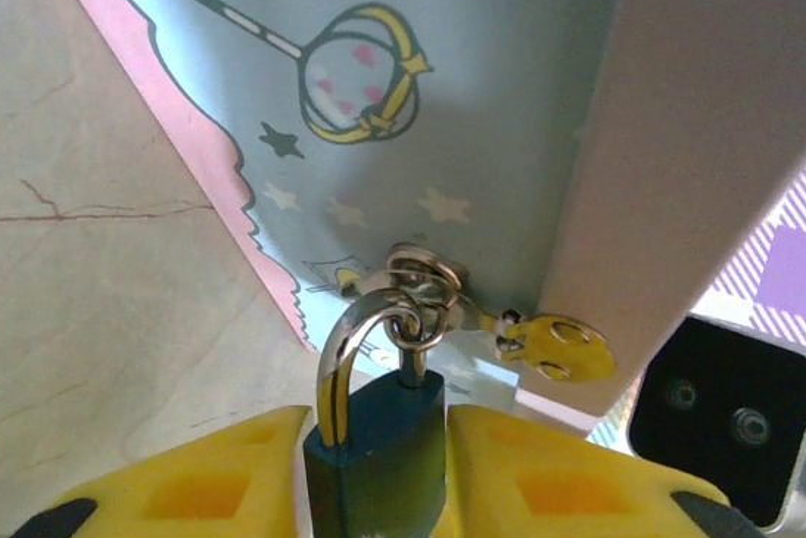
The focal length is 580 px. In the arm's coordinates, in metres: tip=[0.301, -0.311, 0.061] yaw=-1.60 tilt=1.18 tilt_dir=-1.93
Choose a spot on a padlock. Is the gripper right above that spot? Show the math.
Padlock: pixel (375, 450)
Where the gripper would land: (170, 349)
Offset right in the picture: about -0.008 m (measured in the arm's xy plane; from this camera angle, the point appears right of the landing spot)
Offset up in the picture: about 0.015 m (measured in the arm's xy plane; from this camera angle, the point appears below the landing spot)
Picture right, in the arm's axes = (cos(yaw), sin(yaw)) = (cos(-1.60), sin(-1.60)) = (-0.029, -1.000)
Picture up, in the arm's axes = (-sin(yaw), cos(yaw)) = (1.000, -0.029)
Move = offset right * picture right + offset up * picture up = -0.008 * (-0.029, -1.000) + 0.015 * (1.000, -0.029) = (0.015, 0.008) m
Goal = tip + move = (0.301, -0.311) + (0.015, 0.008) = (0.316, -0.303) m
Length of the move = sqrt(0.015^2 + 0.008^2) = 0.017 m
Lined up (within 0.02 m)? 0.017 < 0.02, so yes
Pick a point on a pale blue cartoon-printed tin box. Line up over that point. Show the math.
Pale blue cartoon-printed tin box: pixel (388, 25)
Where the gripper would land: (170, 349)
Offset right in the picture: about 0.009 m
Offset up in the picture: about 0.065 m
Picture right, in the arm's axes = (cos(yaw), sin(yaw)) = (cos(-1.60), sin(-1.60)) = (-0.029, -1.000)
Picture up, in the arm's axes = (-sin(yaw), cos(yaw)) = (1.000, -0.029)
Move = offset right * picture right + offset up * picture up = 0.009 * (-0.029, -1.000) + 0.065 * (1.000, -0.029) = (0.065, -0.011) m
Goal = tip + move = (0.301, -0.311) + (0.065, -0.011) = (0.366, -0.322) m
Length of the move = sqrt(0.065^2 + (-0.011)^2) = 0.066 m
Already lined up (within 0.02 m)? 0.066 >= 0.02, so no
